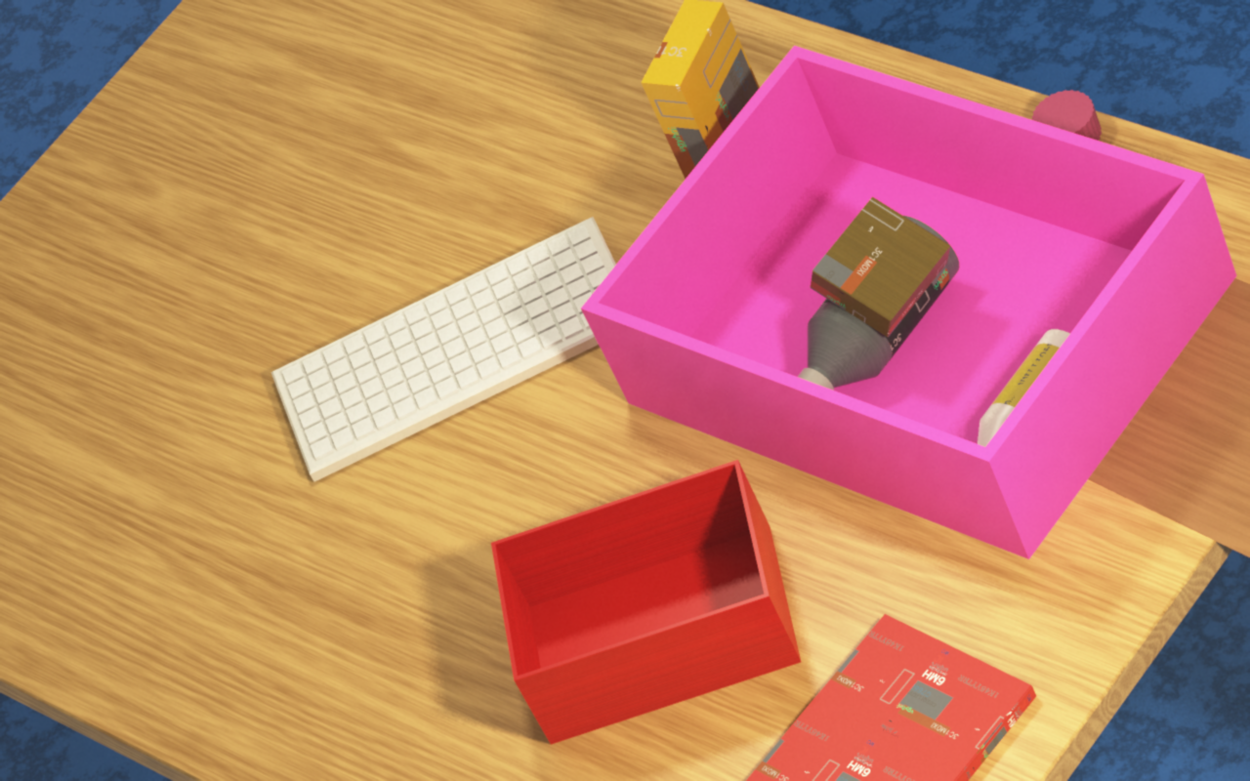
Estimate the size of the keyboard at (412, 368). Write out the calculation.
Actual size: about 29.1 cm
Edge pixels: (292, 427), (608, 274)
Apparent size = sqrt((608 - 292)^2 + (427 - 274)^2) = 351 px
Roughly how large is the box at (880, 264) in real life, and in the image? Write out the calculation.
Actual size: about 9.0 cm
Edge pixels: (845, 309), (914, 222)
Apparent size = sqrt((914 - 845)^2 + (309 - 222)^2) = 111 px
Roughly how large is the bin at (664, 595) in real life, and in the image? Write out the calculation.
Actual size: about 21.4 cm
Edge pixels: (509, 647), (777, 558)
Apparent size = sqrt((777 - 509)^2 + (647 - 558)^2) = 282 px
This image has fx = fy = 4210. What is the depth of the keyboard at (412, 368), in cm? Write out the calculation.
Distance = focal length * actual size / apparent size = 4210 * 29.1 / 351 = 349.0 cm
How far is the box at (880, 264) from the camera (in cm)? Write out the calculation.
Distance = focal length * actual size / apparent size = 4210 * 9.0 / 111 = 341.4 cm
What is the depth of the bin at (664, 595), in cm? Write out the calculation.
Distance = focal length * actual size / apparent size = 4210 * 21.4 / 282 = 319.5 cm
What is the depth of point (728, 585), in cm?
324.5
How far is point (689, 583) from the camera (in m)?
3.258
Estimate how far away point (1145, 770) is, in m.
3.968
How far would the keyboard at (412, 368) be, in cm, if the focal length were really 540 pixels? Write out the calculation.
Distance = focal length * actual size / apparent size = 540 * 29.1 / 351 = 44.8 cm
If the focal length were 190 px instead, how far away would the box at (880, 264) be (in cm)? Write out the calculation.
Distance = focal length * actual size / apparent size = 190 * 9.0 / 111 = 15.4 cm
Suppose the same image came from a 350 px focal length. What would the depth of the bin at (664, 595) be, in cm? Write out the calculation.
Distance = focal length * actual size / apparent size = 350 * 21.4 / 282 = 26.6 cm
